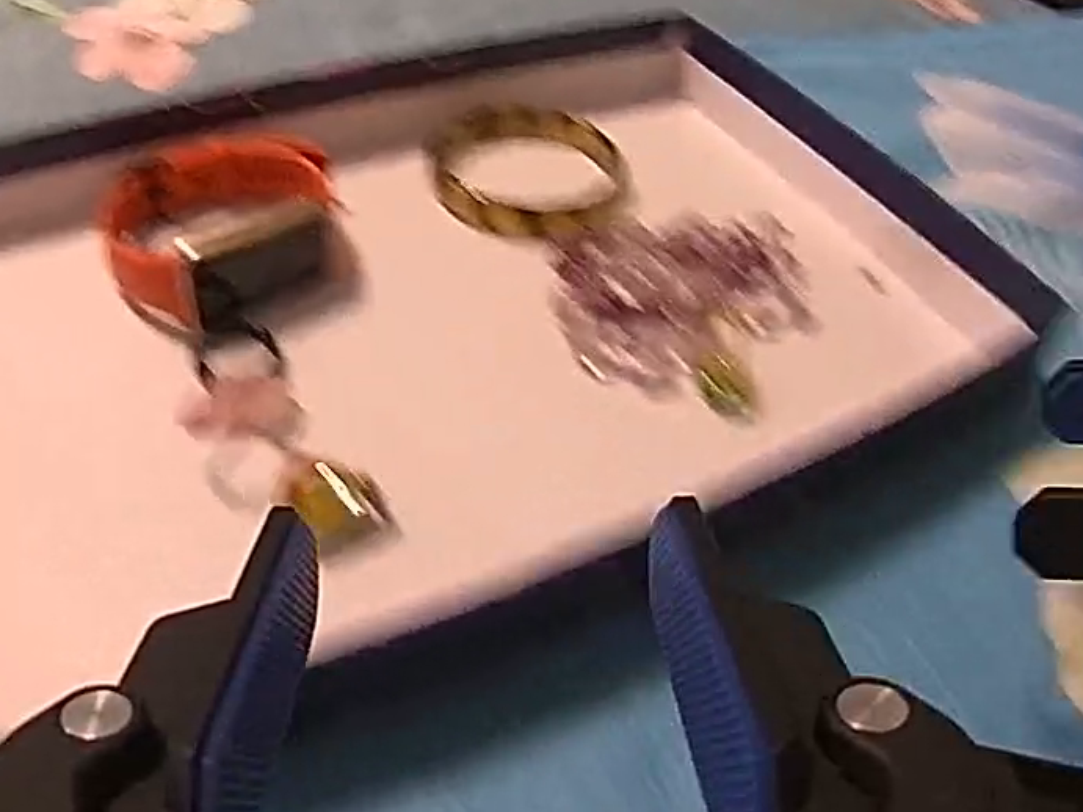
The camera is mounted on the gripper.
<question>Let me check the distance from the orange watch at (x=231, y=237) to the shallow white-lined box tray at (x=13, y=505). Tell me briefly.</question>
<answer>8.5 centimeters</answer>
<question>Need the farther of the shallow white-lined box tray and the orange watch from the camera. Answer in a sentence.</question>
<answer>The orange watch is the more distant one.</answer>
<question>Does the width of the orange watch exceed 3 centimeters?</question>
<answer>Yes.</answer>
